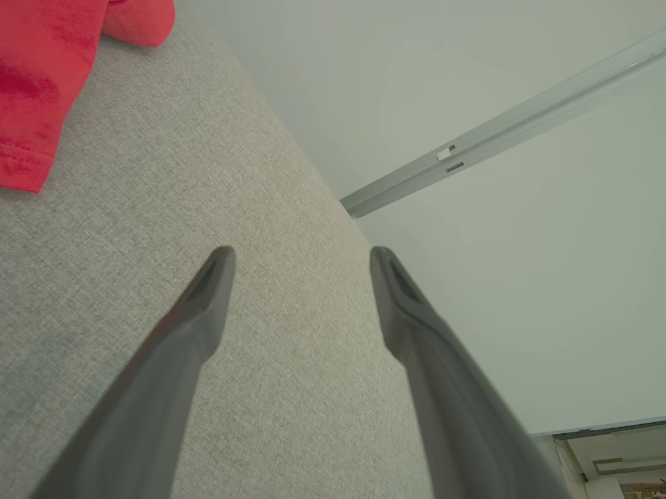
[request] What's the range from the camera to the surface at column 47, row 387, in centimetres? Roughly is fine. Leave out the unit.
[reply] 11
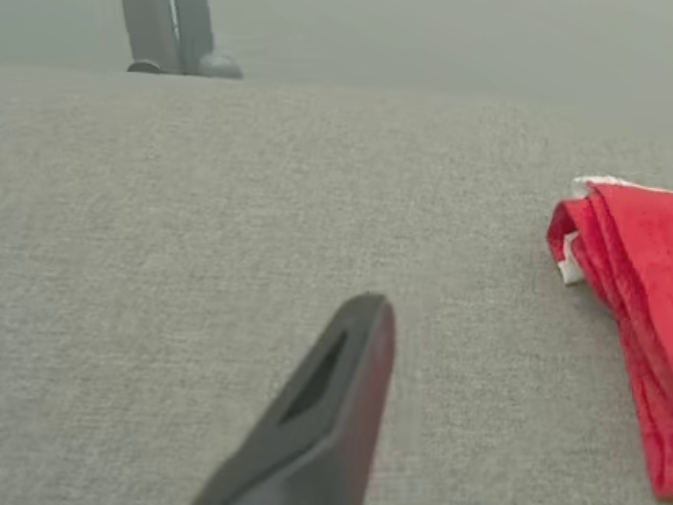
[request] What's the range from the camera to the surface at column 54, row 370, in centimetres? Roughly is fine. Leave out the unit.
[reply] 26
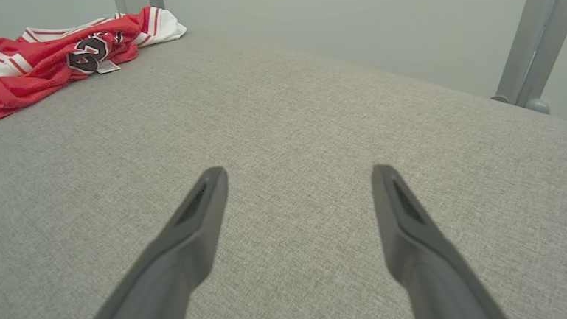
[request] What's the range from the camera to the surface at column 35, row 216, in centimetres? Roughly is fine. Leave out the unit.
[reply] 26
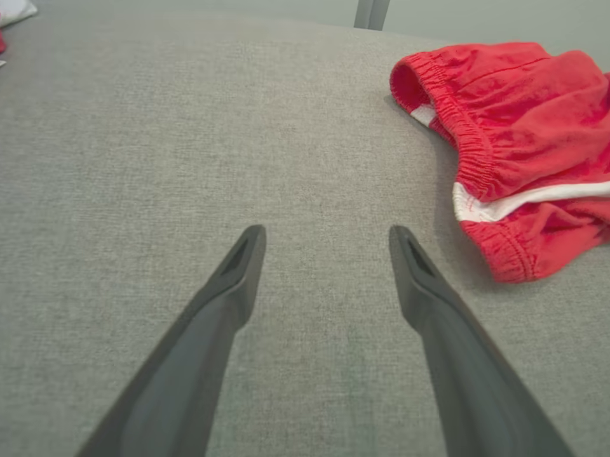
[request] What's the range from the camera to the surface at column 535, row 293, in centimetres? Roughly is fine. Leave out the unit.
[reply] 16
